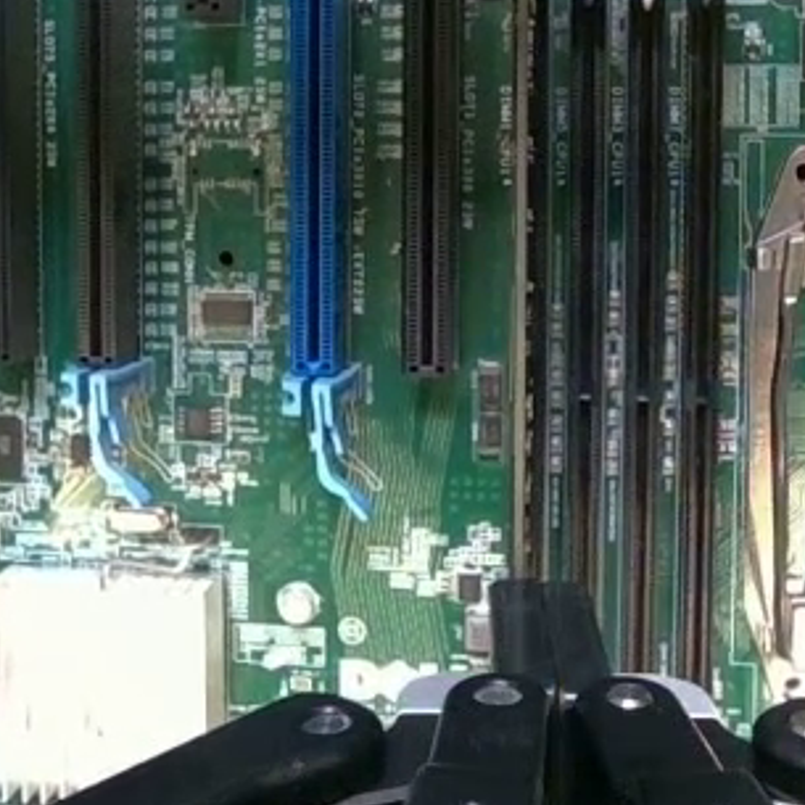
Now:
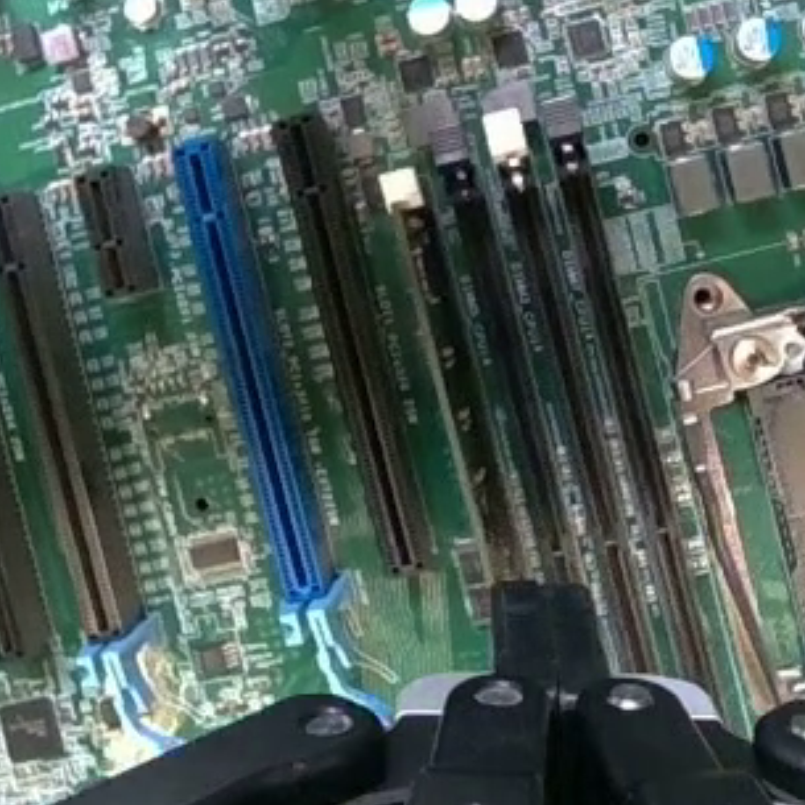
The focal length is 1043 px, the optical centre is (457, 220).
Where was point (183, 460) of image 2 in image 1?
[219, 208]
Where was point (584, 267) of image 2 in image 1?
[692, 106]
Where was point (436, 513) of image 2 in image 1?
[467, 328]
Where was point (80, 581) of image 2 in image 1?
[82, 306]
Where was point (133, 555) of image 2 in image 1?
[142, 294]
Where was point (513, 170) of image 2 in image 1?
out of view
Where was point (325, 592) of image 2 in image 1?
[335, 373]
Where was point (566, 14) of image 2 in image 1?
out of view
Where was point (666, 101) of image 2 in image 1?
out of view
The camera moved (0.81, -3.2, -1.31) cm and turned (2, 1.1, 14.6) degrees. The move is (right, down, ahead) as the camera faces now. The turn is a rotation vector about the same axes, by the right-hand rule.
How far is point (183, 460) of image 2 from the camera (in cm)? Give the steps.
In image 1: (219, 208)
Lens distortion: small
With the camera's turn undone = (219, 208) rotated by (-2, -1.1, -14.6) degrees = (207, 307)
Parallax in y = 307 - 460 = -153 px
Pixels from centre = 307 - 220 = 87 px
Depth = (focal length × move down - pixels from centre × move ahead) / parallax = (1043 × (-3.2) - 87 × (-1.31)) / (-153) = (-3337.6 - (-113.97)) / (-153) = -3223.63 / (-153) = 21.1 cm
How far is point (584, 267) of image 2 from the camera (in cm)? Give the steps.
In image 1: (692, 106)
Lens distortion: small
With the camera's turn undone = (692, 106) rotated by (-2, -1.1, -14.6) degrees = (639, 90)
Parallax in y = 90 - 267 = -177 px
Pixels from centre = 90 - 220 = -130 px
Depth = (focal length × move down - pixels from centre × move ahead) / parallax = (1043 × (-3.2) - (-130) × (-1.31)) / (-177) = (-3337.6 - 170.3) / (-177) = -3507.9 / (-177) = 19.8 cm
